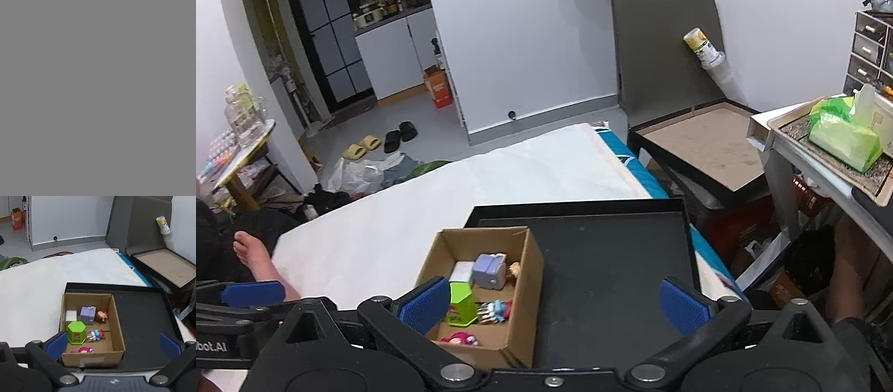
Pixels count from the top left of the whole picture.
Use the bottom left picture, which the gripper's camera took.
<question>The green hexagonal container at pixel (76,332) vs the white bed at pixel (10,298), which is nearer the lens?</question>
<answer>The green hexagonal container</answer>
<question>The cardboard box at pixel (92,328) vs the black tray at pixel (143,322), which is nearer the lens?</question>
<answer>The cardboard box</answer>
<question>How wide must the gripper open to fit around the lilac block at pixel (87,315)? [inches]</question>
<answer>1.9 inches</answer>
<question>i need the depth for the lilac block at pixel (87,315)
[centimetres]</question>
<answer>47.9 centimetres</answer>
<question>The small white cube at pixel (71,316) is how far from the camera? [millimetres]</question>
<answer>489 millimetres</answer>
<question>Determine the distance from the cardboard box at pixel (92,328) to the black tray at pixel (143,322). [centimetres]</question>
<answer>19.1 centimetres</answer>
